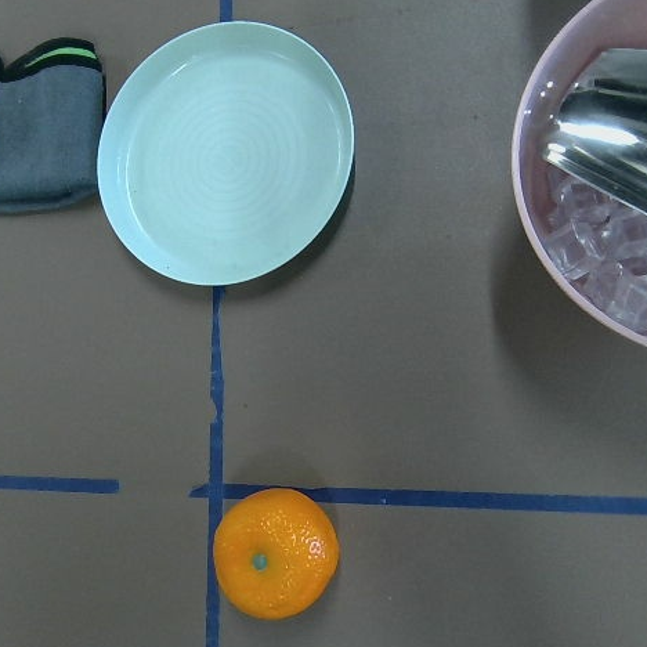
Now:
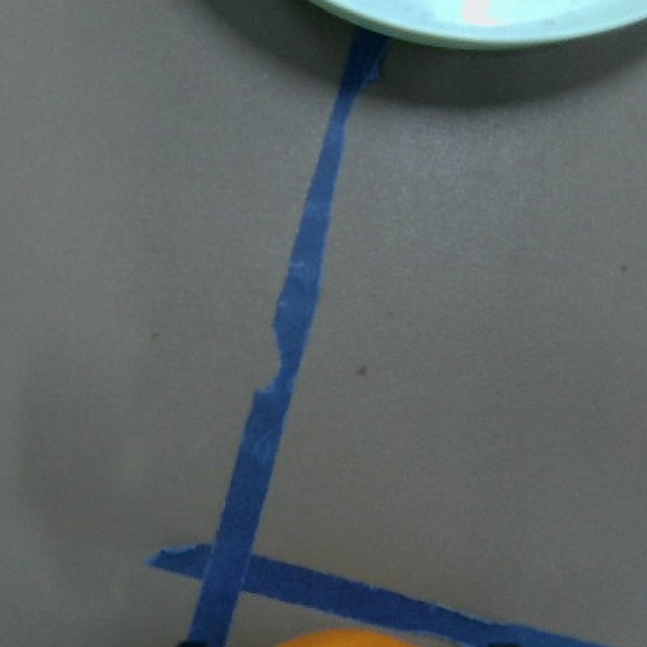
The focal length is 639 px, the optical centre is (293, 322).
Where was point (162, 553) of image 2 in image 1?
[192, 491]
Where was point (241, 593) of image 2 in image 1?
[223, 500]
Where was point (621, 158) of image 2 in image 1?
[322, 295]
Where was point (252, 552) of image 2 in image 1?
[223, 483]
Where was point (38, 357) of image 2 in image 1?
[134, 431]
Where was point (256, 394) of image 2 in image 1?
[210, 424]
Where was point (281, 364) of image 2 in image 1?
[216, 410]
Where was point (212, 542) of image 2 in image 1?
[208, 482]
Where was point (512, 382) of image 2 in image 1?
[301, 394]
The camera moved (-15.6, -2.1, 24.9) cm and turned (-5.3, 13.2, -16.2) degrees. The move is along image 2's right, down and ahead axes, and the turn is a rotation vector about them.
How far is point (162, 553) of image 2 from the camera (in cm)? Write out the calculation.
Match in image 1: (192, 491)
Lens distortion: small
Without the rotation = (192, 491) rotated by (5.3, -13.2, 16.2) degrees = (-1, 382)
Shift in y = 382 − 553 = -171 px
Pixels from centre = 382 − 322 = 60 px
Depth = (focal length × move down − pixels from centre × move ahead) / shift = (639 × (-2.1) − 60 × 24.9) / (-171) = (-1341.9 − 1494) / (-171) = -2835.9 / (-171) = 16.6 cm
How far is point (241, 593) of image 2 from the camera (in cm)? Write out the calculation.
Match in image 1: (223, 500)
Lens distortion: small
Without the rotation = (223, 500) rotated by (5.3, -13.2, 16.2) degrees = (30, 398)
Shift in x = 30 − 241 = -211 px
Pixels from centre = 30 − 293 = -263 px
Depth = (focal length × move right − pixels from centre × move ahead) / shift = (639 × (-15.6) − (-263) × 24.9) / (-211) = (-9968.4 − (-6548.7)) / (-211) = -3419.7 / (-211) = 16.2 cm
